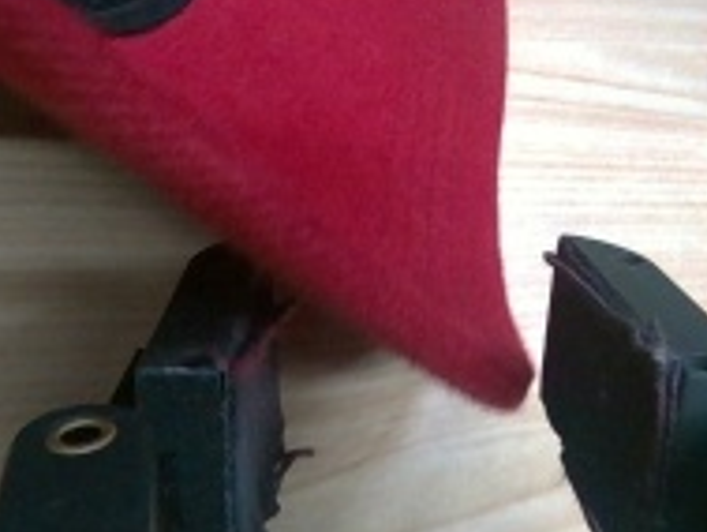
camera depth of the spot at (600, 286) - 3.6 inches
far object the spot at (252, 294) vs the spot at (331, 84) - The spot at (331, 84)
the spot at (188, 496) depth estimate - 3.1 inches
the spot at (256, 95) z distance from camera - 5.9 inches
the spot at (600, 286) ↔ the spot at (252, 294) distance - 1.6 inches
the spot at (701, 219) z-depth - 7.8 inches
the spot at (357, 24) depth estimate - 6.7 inches
